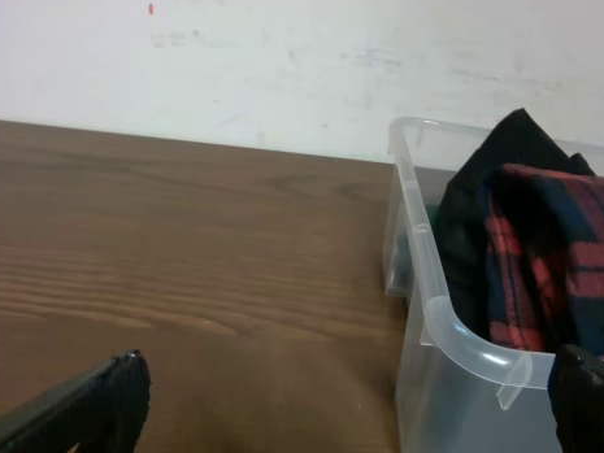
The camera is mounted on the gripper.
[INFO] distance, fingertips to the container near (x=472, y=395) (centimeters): 10.4
